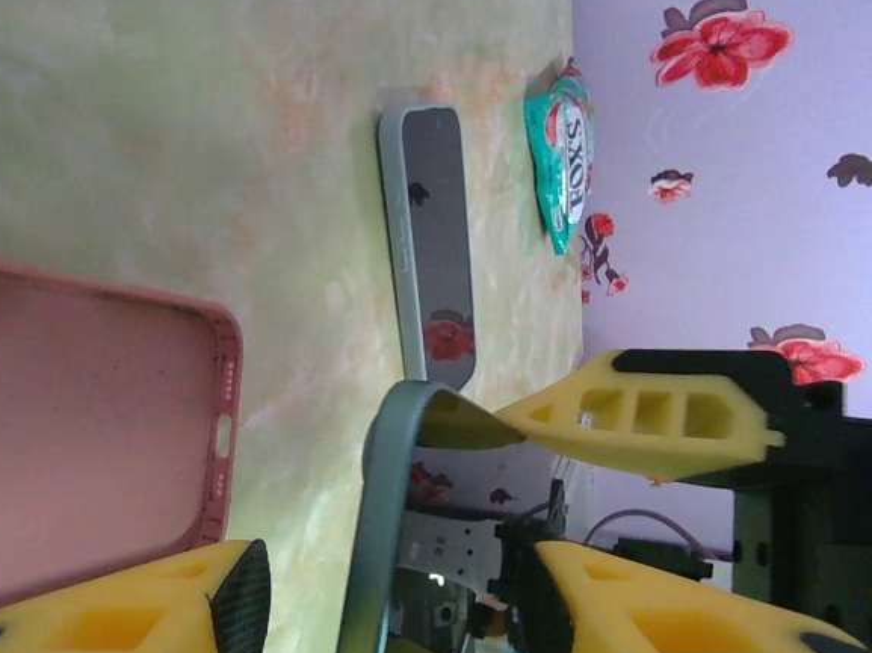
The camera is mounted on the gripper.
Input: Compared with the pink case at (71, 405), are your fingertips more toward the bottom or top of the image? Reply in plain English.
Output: The fingertips are closer to the bottom edge than the pink case at (71, 405).
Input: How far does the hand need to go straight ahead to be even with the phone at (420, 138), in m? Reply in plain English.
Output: In the gripper's forward direction, the gap from the tips to the phone at (420, 138) measures 0.207 m.
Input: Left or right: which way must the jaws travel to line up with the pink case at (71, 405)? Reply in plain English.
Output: Measured against the claw, the pink case at (71, 405) lies left.
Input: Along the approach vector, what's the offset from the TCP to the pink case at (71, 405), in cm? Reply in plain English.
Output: Ignoring sideways offset, the pink case at (71, 405) is ahead of the fingertips along the gripper's pointing direction by 4.0 cm.
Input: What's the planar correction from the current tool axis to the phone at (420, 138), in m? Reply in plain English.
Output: Aligning the claw with the phone at (420, 138) in the tool frame takes 0.009 m to the right and 0.024 m up.
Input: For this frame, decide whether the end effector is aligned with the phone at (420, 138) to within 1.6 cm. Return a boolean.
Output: false
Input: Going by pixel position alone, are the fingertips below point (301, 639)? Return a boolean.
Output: False.
